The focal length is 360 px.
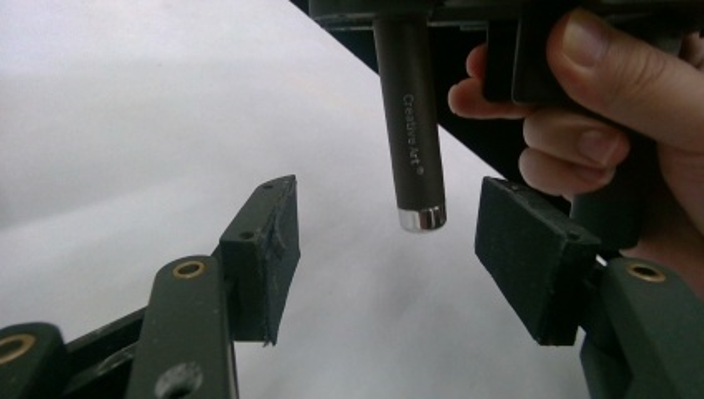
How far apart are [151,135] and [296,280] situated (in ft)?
0.371

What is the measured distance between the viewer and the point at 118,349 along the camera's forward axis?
0.204 feet

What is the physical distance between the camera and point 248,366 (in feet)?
0.461

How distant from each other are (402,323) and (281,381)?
7.4 cm

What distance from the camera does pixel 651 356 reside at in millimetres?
52

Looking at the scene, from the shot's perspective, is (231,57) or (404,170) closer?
(404,170)

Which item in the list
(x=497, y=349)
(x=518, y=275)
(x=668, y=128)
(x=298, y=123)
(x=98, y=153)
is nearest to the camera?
(x=518, y=275)

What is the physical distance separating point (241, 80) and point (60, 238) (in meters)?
0.176

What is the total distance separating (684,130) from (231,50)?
0.296m

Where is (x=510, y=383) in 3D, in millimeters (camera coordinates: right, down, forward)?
(87, 101, 197)

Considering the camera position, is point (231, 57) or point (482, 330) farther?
point (231, 57)

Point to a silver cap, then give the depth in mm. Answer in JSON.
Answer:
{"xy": [422, 218], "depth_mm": 134}

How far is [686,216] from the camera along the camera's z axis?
0.148 metres

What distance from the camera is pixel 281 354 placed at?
5.89 inches

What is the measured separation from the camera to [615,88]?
0.353ft

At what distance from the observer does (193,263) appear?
0.069 metres

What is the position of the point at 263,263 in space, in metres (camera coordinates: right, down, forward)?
(-0.019, 0.013, 0.075)

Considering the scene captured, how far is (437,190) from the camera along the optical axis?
13.3 centimetres
